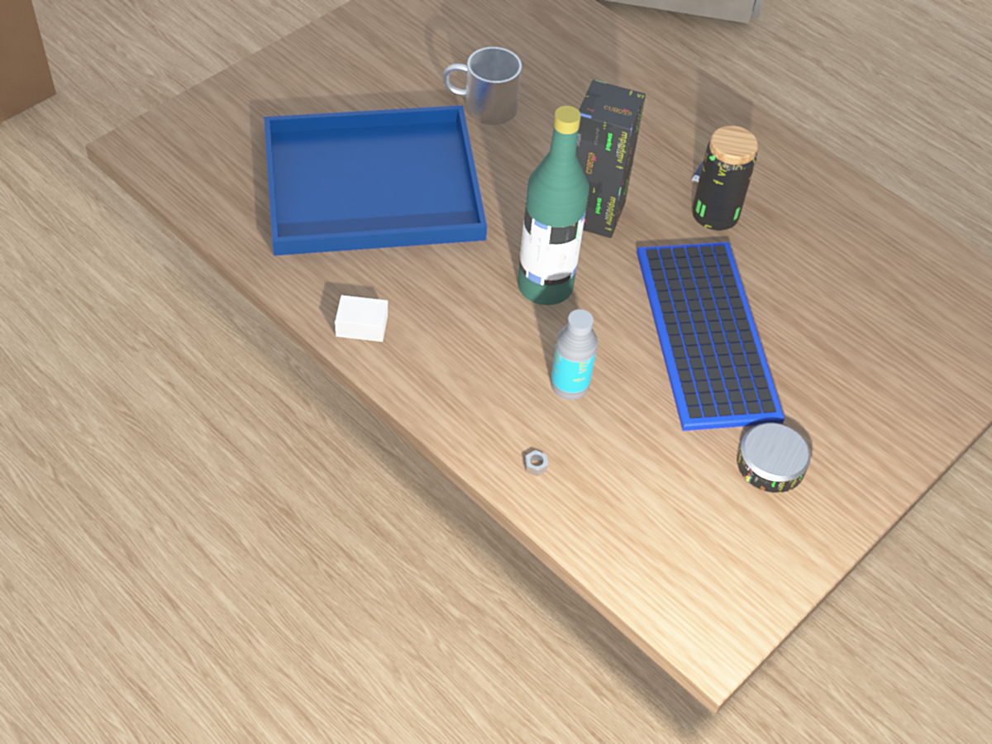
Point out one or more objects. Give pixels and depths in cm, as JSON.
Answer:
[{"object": "keyboard", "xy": [708, 337], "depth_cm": 173.9}, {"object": "can", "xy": [773, 457], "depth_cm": 160.8}]

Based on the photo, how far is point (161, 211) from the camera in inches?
72.61

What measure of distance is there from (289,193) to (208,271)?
80.0cm

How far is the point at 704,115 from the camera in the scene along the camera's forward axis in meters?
2.027

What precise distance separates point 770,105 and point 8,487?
181.0 cm

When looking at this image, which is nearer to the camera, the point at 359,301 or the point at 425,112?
the point at 359,301

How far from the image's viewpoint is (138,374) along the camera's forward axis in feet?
8.081

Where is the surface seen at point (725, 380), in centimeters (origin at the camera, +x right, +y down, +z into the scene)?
(29.1, 1.1, 169.8)

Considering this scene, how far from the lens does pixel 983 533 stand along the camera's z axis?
235.7cm

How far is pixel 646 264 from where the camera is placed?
1815 mm

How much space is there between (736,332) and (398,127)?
23.40 inches

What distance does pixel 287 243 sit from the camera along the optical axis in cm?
179.0

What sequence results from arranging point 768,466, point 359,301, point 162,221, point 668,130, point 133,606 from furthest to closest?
1. point 133,606
2. point 668,130
3. point 162,221
4. point 359,301
5. point 768,466

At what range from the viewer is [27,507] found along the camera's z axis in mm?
2280

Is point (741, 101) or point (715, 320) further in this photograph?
point (741, 101)

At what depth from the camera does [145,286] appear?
2591 millimetres

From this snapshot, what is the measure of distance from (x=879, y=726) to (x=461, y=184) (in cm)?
108.4

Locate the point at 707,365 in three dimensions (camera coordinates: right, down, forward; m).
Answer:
(0.270, -0.008, 1.711)
